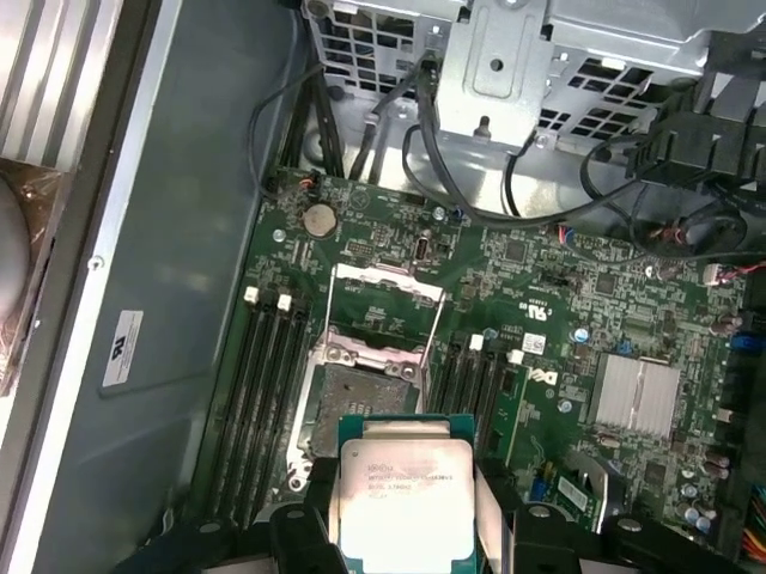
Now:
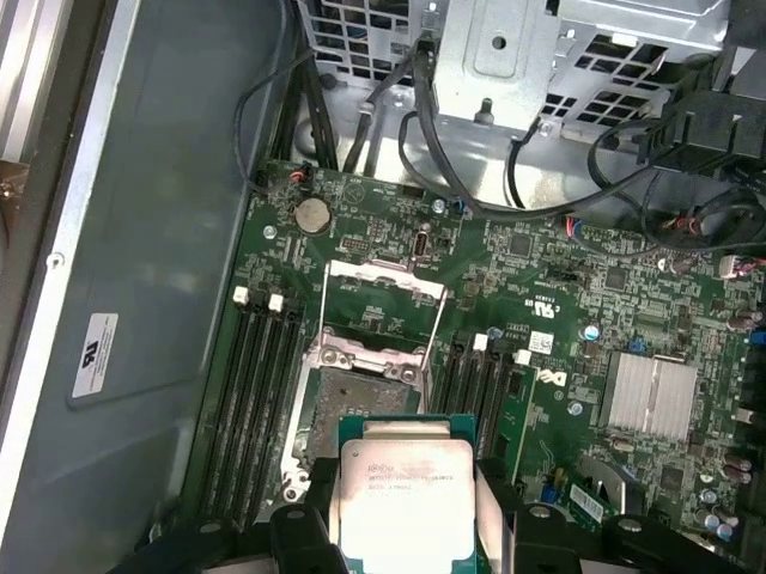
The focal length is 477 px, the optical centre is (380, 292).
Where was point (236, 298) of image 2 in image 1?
[247, 297]
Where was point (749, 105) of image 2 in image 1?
[728, 126]
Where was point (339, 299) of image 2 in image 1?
[344, 300]
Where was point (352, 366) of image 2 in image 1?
[355, 363]
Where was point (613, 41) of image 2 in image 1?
[603, 64]
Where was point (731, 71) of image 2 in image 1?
[711, 94]
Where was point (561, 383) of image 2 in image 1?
[552, 382]
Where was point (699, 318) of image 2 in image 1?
[683, 323]
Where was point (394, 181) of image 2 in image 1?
[397, 189]
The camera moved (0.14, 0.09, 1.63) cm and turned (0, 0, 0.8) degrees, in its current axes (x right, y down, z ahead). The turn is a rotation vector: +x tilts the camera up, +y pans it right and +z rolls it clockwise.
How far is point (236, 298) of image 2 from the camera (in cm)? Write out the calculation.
Match in image 1: (247, 297)
Lens distortion: small
Corrected for the turn = (247, 297) rotated by (0, 0, -0.8) degrees = (247, 299)
Shift in x = 247 - 236 = 11 px
Pixels from centre = 247 - 380 = -133 px
Depth = (focal length · move right - pixels from centre · move ahead) / shift = (477 · 0.14 - (-133) · 1.63) / 11 = (66.78 - (-216.79)) / 11 = 283.57 / 11 = 25.8 cm
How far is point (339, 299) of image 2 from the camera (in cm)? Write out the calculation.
Match in image 1: (344, 300)
Lens distortion: small
Corrected for the turn = (344, 300) rotated by (0, 0, -0.8) degrees = (344, 301)
Shift in x = 344 - 339 = 5 px, too small to triangulate
Depth ≈ 27.8 cm
